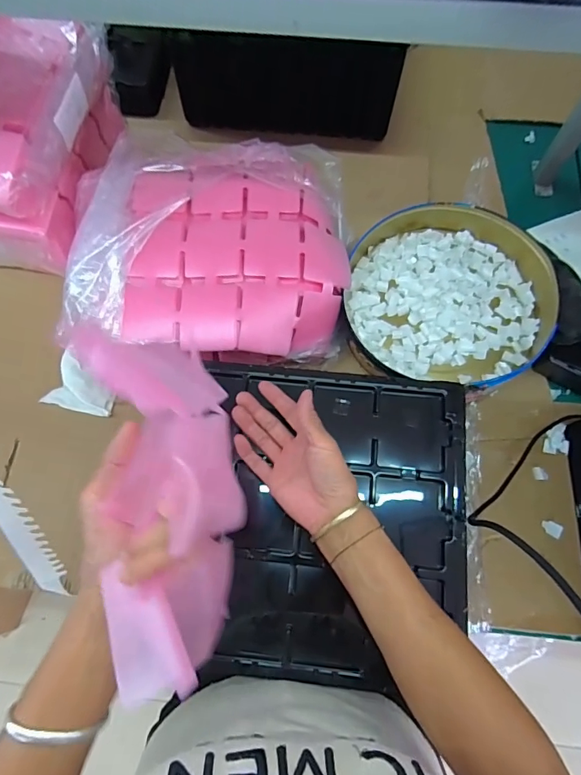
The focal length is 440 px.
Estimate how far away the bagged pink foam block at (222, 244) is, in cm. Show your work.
Edges: (66, 267), (350, 267)
Actual size ≈ 41.3 cm
Size in pixels = 350 - 66 = 284 px
Distance from the camera = focal length × actual size / size in pixels = 440 × 41.3 / 284 = 64.0 cm
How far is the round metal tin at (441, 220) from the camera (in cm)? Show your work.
Edges: (350, 331), (554, 329)
Actual size ≈ 31.3 cm
Size in pixels = √((554 - 350)² + (331 - 329)²) = 204 px
Distance from the camera = focal length × actual size / size in pixels = 440 × 31.3 / 204 = 67.5 cm
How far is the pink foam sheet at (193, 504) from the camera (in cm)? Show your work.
Edges: (143, 345), (184, 698)
Actual size ≈ 26.7 cm
Size in pixels = √((184 - 143)² + (698 - 345)²) = 355 px
Distance from the camera = focal length × actual size / size in pixels = 440 × 26.7 / 355 = 33.1 cm
